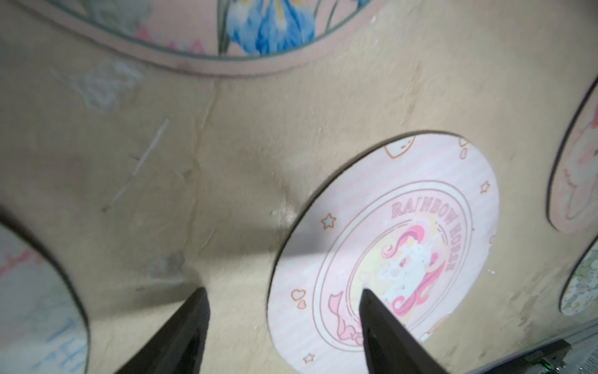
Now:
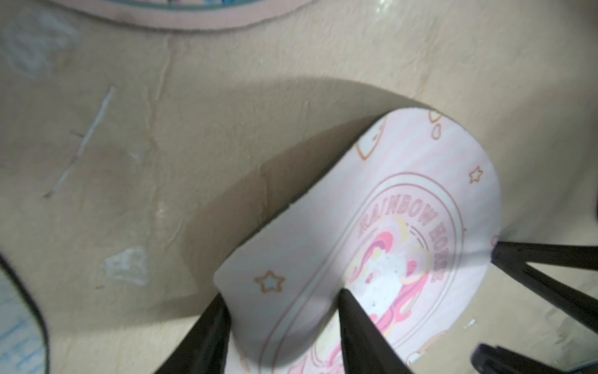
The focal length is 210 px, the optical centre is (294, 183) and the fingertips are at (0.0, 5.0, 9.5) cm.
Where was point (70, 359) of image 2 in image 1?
[107, 356]
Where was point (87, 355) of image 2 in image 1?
[122, 352]
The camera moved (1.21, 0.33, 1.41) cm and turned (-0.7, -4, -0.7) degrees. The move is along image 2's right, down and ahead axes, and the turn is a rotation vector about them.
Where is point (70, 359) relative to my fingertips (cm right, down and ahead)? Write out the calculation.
Match in image 1: (107, 356)
Lens distortion: small
Without the rotation = (107, 356) rotated by (0.7, 4, 0.7) degrees = (131, 340)
Shift in x = 131 - 70 = 61 px
Pixels from centre = 131 - 294 = -163 px
Depth = (focal length * move right - pixels from centre * move ahead) / shift = (210 * 1.21 - (-163) * 1.41) / 61 = (254.1 - (-229.83)) / 61 = 483.93 / 61 = 7.9 cm
Right of the camera ~ -8.5 cm
Down from the camera ~ 6.3 cm
Offset = (right, down, depth) - fingertips = (-8.5, 6.3, 7.9) - (0.0, 5.0, 9.5) = (-8.5, 1.3, -1.6) cm
Between the fingers? no
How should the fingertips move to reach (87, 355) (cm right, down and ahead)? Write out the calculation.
Match in image 1: (122, 352)
Lens distortion: small
Without the rotation = (122, 352) rotated by (0.7, 4, 0.7) degrees = (145, 337)
Shift in x = 145 - 87 = 58 px
Pixels from centre = 145 - 294 = -149 px
Depth = (focal length * move right - pixels from centre * move ahead) / shift = (210 * 1.21 - (-149) * 1.41) / 58 = (254.1 - (-210.09)) / 58 = 464.19 / 58 = 8.0 cm
Right of the camera ~ -7.9 cm
Down from the camera ~ 6.2 cm
Offset = (right, down, depth) - fingertips = (-7.9, 6.2, 8.0) - (0.0, 5.0, 9.5) = (-7.9, 1.2, -1.5) cm
Between the fingers? no
